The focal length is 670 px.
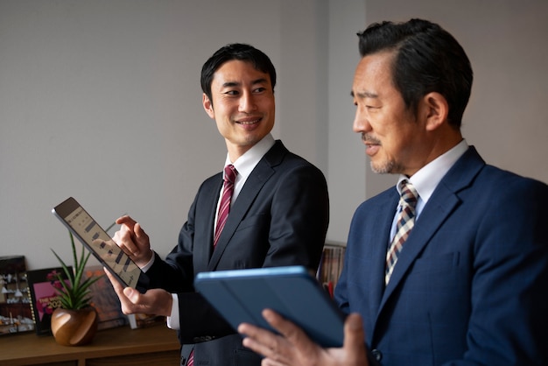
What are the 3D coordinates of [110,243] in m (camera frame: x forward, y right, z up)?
(1.83, -0.45, -0.17)

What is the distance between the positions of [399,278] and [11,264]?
220 cm

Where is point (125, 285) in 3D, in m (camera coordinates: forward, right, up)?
(1.77, -0.39, -0.27)

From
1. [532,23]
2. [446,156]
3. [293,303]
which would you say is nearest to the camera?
[293,303]

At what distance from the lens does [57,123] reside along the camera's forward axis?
10.2ft

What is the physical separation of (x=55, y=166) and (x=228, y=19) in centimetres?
112

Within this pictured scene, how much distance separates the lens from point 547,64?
3850mm

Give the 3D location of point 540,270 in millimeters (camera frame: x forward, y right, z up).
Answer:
(1210, 481, -157)

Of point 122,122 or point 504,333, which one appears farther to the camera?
point 122,122

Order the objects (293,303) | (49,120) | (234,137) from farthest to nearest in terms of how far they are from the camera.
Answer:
1. (49,120)
2. (234,137)
3. (293,303)

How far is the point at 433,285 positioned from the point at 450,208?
0.16 m

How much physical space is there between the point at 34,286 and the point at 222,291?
2.11 meters

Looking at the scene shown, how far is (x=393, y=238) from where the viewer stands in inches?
58.4

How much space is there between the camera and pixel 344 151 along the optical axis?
3.54m

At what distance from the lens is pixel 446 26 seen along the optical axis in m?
3.57

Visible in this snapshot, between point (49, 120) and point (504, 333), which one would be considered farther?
point (49, 120)

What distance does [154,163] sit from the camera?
10.8 ft

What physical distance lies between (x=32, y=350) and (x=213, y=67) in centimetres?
144

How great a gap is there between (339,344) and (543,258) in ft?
1.33

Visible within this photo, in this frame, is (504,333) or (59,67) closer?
(504,333)

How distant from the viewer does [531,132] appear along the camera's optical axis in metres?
3.82

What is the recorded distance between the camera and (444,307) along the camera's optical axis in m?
1.29

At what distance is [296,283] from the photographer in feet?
3.39
